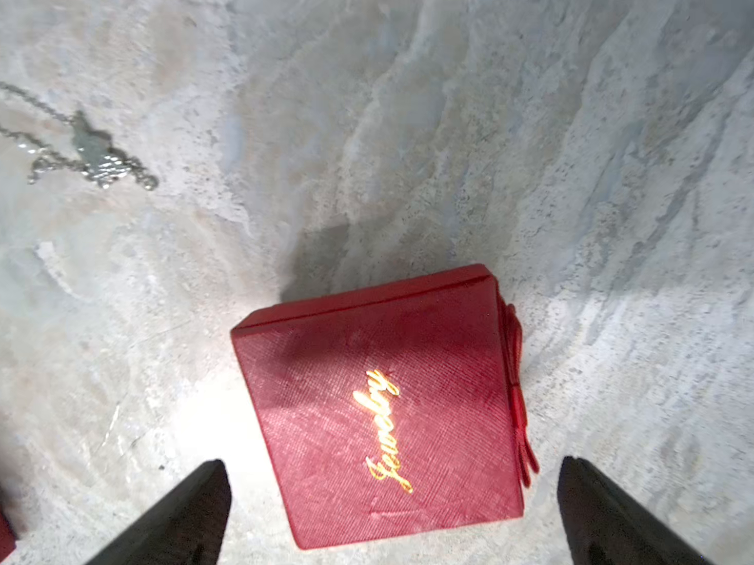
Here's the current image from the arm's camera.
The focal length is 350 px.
**Question:** what depth is the small red box at (x=379, y=371) at
Measure in centimetres. Round it. Leave out the unit.
**Answer:** 11

